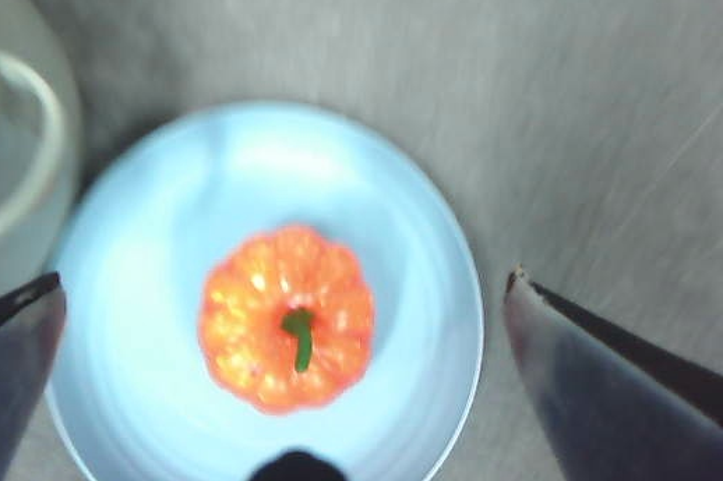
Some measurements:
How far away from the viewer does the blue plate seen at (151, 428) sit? Its depth is about 289 millimeters.
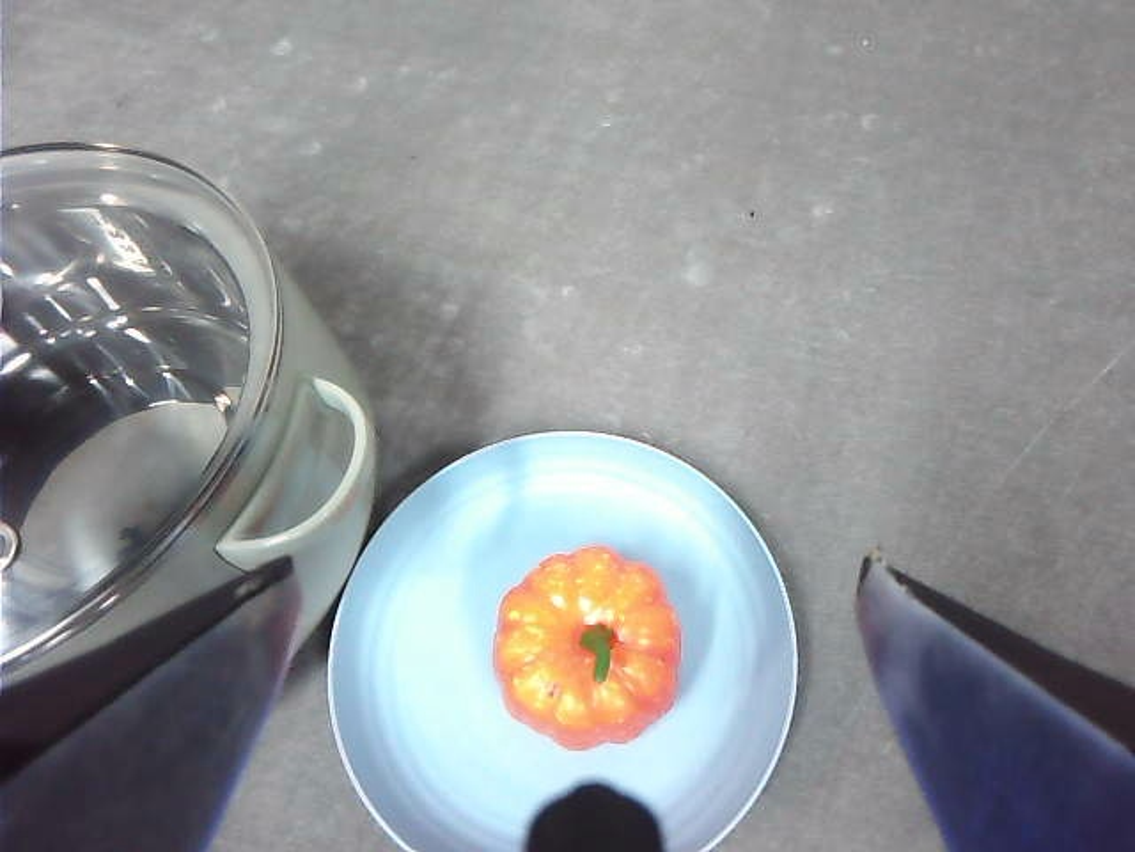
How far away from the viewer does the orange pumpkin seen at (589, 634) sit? Its depth is about 308 millimeters.
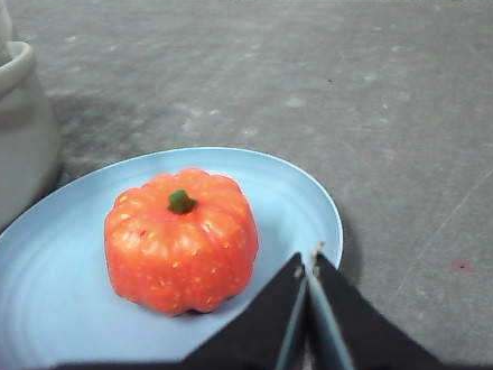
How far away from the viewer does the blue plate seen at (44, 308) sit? Its depth is about 275 millimeters.
